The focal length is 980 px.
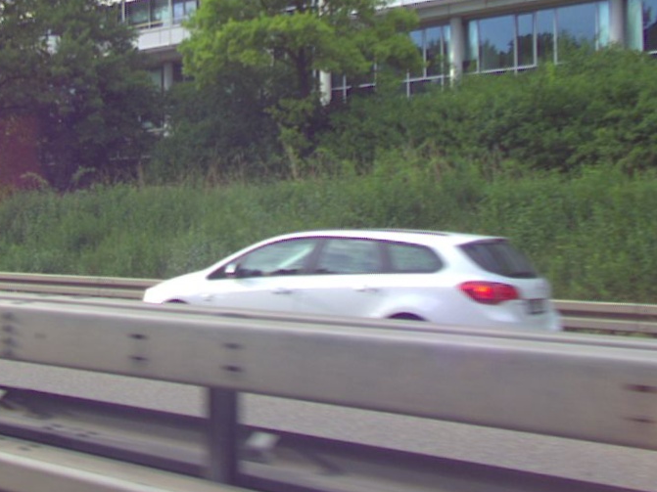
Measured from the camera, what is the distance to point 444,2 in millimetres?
35362

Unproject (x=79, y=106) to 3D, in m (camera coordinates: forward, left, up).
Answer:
(32.61, 8.45, 4.66)

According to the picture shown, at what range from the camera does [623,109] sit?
2246cm

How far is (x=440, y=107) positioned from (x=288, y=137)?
13.9 feet

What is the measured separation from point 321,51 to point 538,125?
5.79 m

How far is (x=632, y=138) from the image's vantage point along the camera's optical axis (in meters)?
21.0

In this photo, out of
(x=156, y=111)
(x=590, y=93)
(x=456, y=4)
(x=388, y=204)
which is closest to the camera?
(x=388, y=204)

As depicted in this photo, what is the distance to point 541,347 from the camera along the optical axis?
9.08 metres

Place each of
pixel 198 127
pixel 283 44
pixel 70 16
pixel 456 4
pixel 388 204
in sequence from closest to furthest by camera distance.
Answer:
1. pixel 388 204
2. pixel 283 44
3. pixel 198 127
4. pixel 70 16
5. pixel 456 4

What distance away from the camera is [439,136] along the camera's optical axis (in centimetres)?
2360

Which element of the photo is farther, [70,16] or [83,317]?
[70,16]

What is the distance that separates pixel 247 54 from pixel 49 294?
34.3ft

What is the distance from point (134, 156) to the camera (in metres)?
34.5

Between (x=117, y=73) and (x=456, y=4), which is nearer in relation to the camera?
(x=117, y=73)

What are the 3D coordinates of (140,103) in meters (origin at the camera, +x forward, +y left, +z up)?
(31.41, 6.07, 4.55)

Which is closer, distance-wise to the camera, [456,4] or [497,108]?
[497,108]

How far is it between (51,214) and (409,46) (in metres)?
10.5

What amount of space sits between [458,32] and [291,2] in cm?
1046

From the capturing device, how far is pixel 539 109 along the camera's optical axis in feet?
73.8

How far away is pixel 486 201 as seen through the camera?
18371 millimetres

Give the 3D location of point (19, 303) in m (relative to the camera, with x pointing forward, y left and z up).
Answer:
(16.60, 5.40, -1.02)

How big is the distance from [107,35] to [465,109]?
14056 millimetres

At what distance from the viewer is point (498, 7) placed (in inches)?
1387
